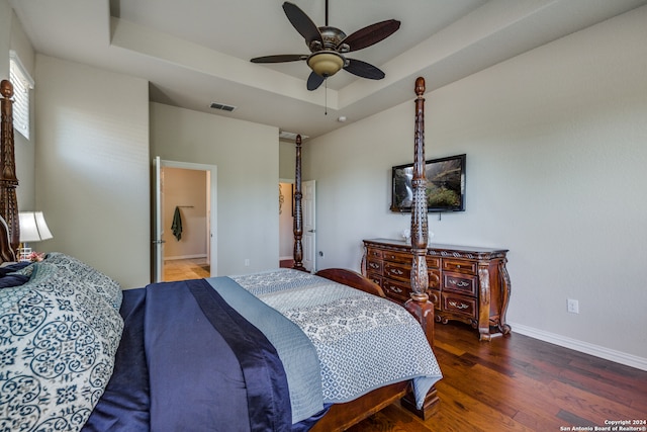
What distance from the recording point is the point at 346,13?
9.09ft

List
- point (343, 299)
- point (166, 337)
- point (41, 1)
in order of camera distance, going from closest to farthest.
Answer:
point (166, 337)
point (343, 299)
point (41, 1)

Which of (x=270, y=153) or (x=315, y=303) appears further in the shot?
(x=270, y=153)

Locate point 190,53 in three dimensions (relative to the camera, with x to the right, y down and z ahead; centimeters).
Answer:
(-150, -183, 321)

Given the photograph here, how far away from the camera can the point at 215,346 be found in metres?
1.16

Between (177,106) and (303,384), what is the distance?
4.50 meters

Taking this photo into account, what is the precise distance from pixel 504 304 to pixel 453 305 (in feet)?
1.61

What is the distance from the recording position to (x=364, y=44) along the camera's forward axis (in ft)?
7.37

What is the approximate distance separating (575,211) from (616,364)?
1.29 metres

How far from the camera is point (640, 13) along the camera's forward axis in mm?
2295

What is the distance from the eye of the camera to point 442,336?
2.91m

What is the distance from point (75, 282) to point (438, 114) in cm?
393

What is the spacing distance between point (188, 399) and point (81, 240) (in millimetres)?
3173

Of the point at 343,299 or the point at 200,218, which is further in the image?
the point at 200,218

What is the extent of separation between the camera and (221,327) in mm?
1347

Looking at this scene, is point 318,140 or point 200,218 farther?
point 200,218

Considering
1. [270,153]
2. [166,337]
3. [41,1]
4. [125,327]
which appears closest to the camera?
[166,337]

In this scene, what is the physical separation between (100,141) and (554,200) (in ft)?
15.8

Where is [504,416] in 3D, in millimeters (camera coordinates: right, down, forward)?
(1111, 1225, 1743)

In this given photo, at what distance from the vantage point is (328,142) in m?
5.79

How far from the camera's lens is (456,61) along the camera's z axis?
3.05 metres

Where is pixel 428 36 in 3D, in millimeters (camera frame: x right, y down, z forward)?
(1136, -1943, 3092)

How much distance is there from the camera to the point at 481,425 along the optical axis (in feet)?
5.47
